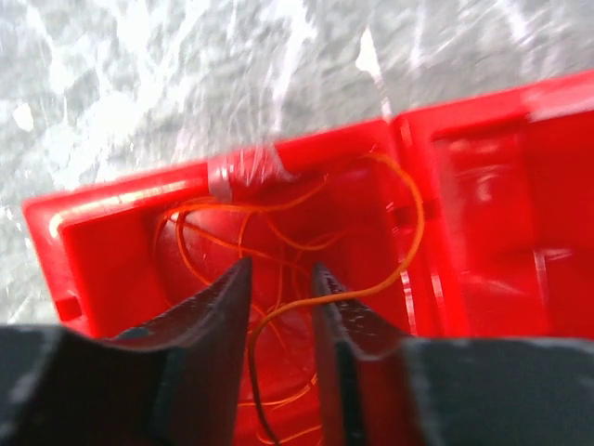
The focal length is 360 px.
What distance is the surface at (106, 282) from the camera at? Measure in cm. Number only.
12.6
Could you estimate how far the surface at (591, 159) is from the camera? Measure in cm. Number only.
16.8
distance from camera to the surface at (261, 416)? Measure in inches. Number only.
8.0
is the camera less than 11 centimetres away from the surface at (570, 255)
Nope
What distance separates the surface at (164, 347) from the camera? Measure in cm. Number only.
6.0
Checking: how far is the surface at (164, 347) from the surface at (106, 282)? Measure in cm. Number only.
8.0
